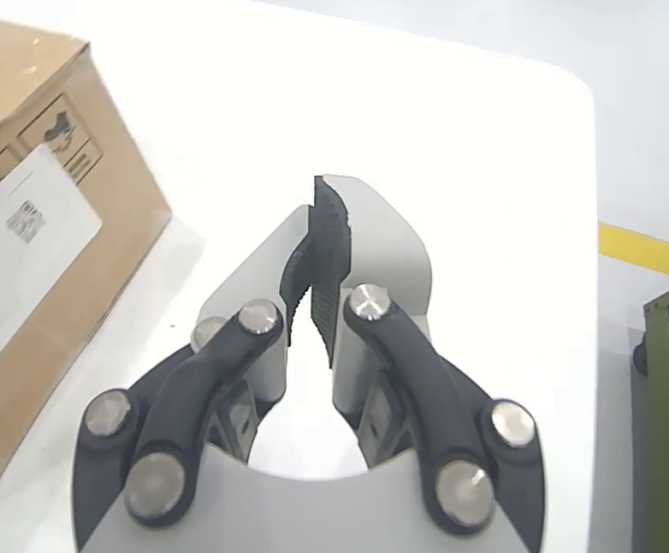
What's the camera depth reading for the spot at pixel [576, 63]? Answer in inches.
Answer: 52.4 in.
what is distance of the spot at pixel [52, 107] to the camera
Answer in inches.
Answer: 7.3 in.
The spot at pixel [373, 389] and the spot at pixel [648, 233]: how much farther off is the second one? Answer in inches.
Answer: 37.7 in.
